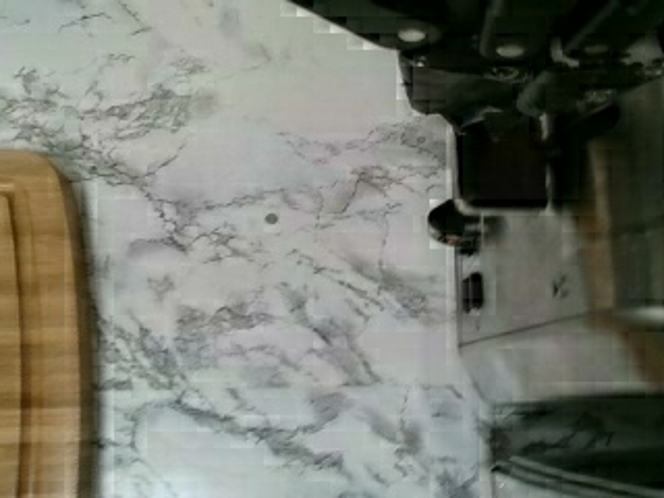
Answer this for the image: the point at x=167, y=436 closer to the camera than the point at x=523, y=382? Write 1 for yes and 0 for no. 0
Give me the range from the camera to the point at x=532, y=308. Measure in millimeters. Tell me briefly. Roughly 209 mm.
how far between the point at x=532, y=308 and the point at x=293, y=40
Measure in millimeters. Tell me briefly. Around 216 mm, point to point.
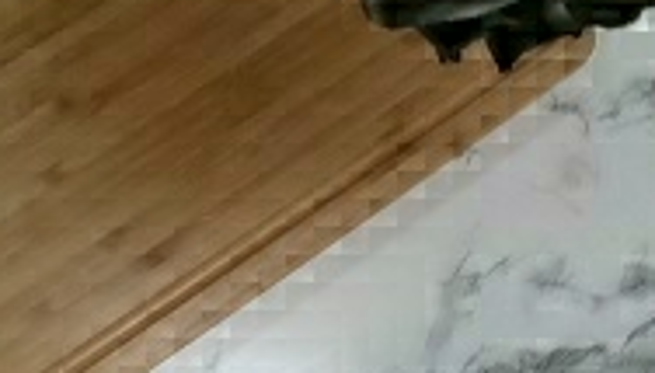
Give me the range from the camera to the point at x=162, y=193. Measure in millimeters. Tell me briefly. Roughly 438 mm.
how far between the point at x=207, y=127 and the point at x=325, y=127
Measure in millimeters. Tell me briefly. Around 49 mm, point to point.
